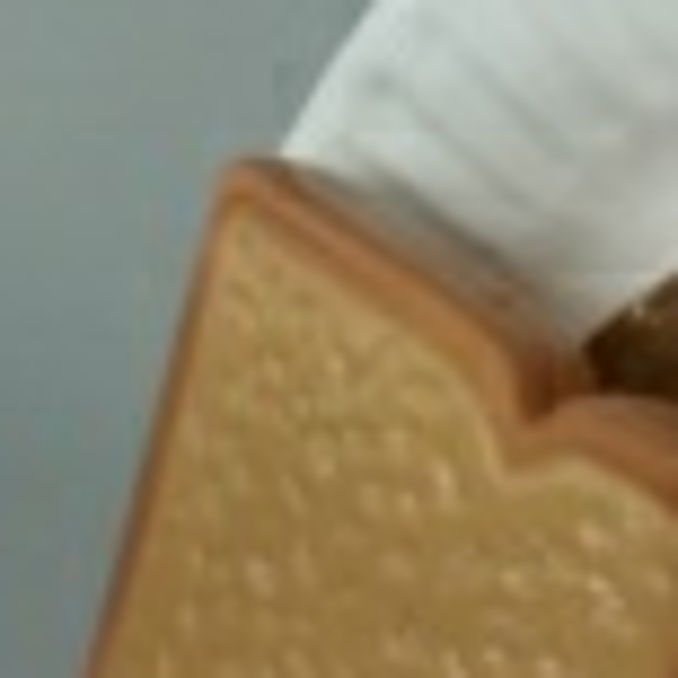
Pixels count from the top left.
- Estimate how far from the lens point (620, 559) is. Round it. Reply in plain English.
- The distance from the camera to point (620, 559) is 4 in.
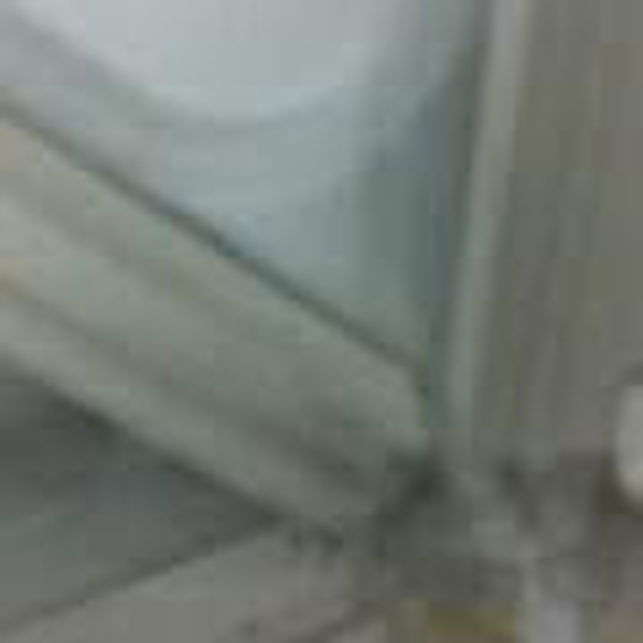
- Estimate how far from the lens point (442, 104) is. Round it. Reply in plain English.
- The distance from the camera to point (442, 104) is 2 in.
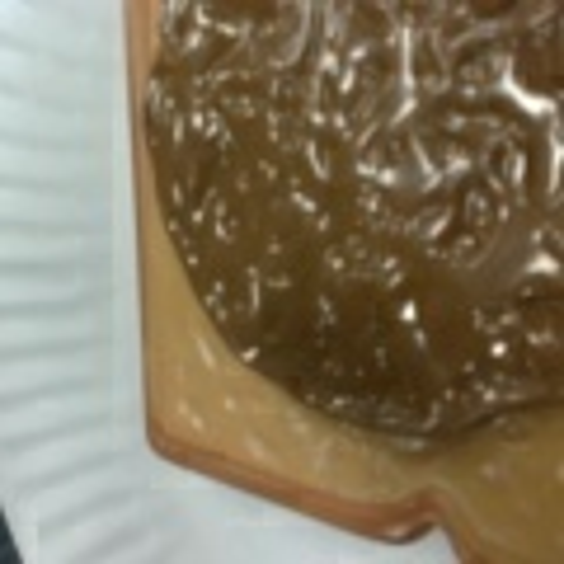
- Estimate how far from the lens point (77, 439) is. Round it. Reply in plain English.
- The distance from the camera to point (77, 439) is 6 in.
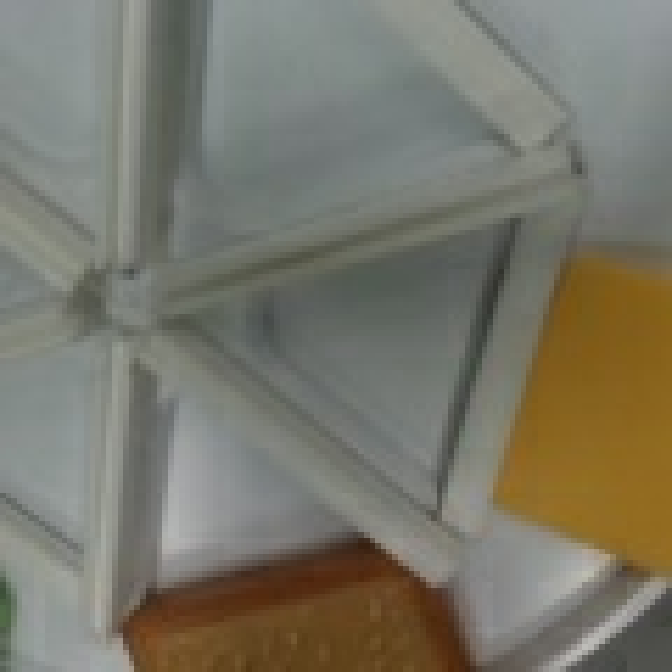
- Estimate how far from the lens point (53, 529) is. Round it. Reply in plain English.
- The distance from the camera to point (53, 529) is 9 in.
